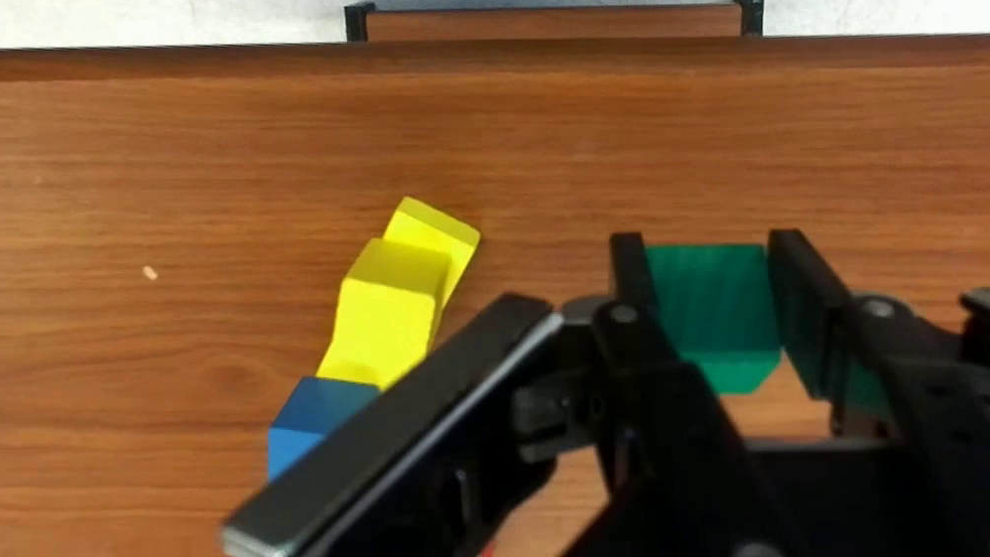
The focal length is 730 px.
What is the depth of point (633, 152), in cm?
24.5
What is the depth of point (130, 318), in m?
0.275
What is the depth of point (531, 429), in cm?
11.9
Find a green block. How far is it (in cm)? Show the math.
Location: (709, 277)
Endpoints: (704, 246), (728, 393)
Apparent size = sqrt((728 - 704)**2 + (393 - 246)**2) = 149 px
Physical size ~ 3.6 cm
Depth = focal length * physical size / apparent size = 730 * 3.6 / 149 = 17.6 cm
